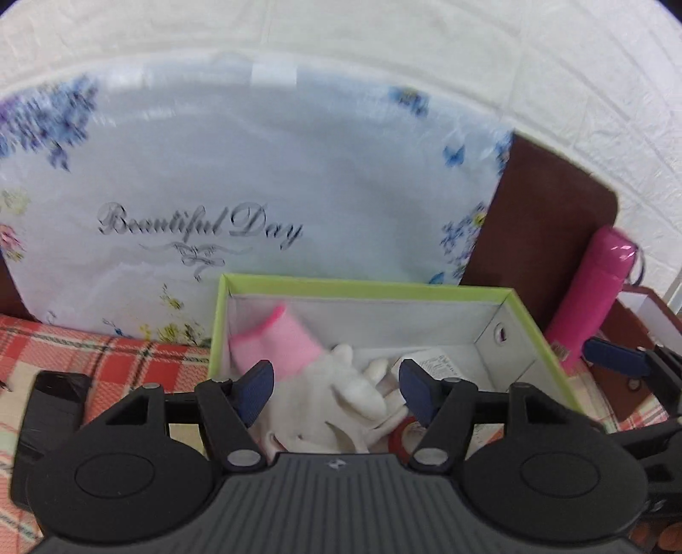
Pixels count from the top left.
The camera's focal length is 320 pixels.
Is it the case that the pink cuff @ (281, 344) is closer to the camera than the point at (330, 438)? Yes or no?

no

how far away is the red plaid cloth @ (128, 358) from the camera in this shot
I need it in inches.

Its depth is about 10.2 in.

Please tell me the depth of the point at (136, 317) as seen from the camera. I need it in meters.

Roughly 0.274 m.

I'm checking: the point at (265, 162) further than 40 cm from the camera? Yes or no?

no

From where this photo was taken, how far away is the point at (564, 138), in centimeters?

Around 23.0 cm.

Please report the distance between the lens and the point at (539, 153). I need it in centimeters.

Somewhere near 21.9 cm.

